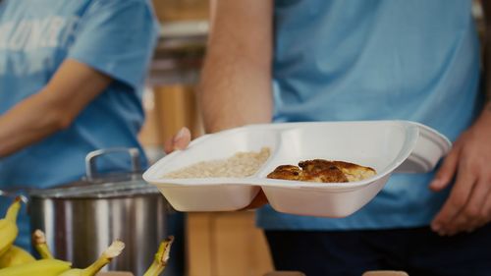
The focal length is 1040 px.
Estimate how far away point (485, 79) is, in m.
1.146
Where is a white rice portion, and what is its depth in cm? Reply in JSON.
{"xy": [225, 166], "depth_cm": 84.6}
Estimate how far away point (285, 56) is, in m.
1.120
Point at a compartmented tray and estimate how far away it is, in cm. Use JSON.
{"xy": [291, 150], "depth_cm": 86.0}
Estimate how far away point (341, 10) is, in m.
1.083
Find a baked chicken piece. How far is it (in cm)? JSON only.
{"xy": [323, 172], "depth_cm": 75.7}
